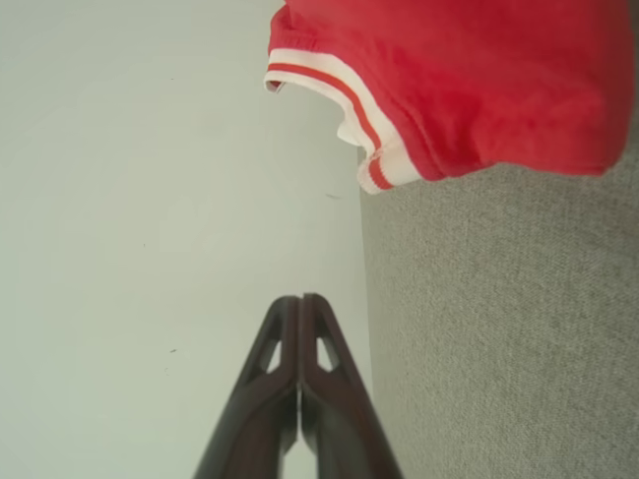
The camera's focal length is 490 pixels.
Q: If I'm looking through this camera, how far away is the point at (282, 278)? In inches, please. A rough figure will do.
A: 23 in
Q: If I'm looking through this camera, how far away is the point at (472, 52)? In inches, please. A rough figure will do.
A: 4 in
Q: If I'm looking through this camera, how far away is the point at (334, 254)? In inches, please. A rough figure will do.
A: 24 in
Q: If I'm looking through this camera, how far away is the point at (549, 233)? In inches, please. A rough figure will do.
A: 6 in
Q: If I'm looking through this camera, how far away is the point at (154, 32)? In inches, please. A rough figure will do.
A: 20 in
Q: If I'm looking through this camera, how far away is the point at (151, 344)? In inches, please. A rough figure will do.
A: 23 in
